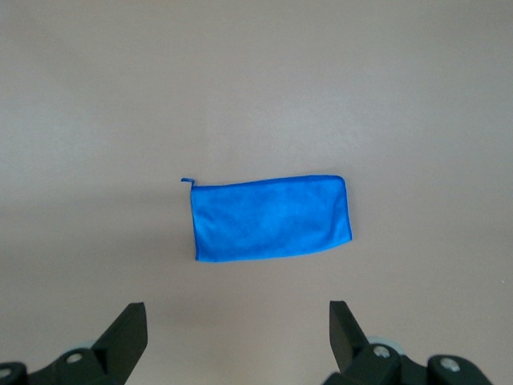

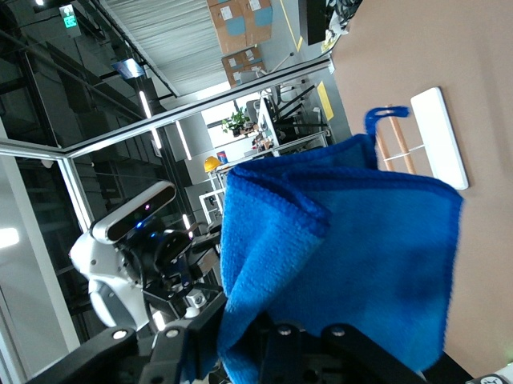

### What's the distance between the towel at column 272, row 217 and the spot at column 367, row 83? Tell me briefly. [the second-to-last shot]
Straight line: 11.8 in.

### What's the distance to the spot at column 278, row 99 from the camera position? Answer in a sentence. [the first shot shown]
It's 22.3 in away.

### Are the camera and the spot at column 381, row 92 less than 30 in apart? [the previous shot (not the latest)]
yep

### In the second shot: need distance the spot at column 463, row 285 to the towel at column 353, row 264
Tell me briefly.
Around 35.9 in, point to point.

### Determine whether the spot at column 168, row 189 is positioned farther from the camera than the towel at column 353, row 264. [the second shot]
yep

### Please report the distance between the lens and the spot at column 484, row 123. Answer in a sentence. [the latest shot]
It's 23.5 in away.

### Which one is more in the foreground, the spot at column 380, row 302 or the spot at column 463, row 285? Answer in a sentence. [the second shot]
It's the spot at column 380, row 302.

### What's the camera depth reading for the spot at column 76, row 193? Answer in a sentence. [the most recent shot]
It's 47.0 in away.

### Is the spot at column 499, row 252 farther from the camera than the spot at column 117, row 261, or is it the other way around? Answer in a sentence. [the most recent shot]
I think the spot at column 499, row 252.

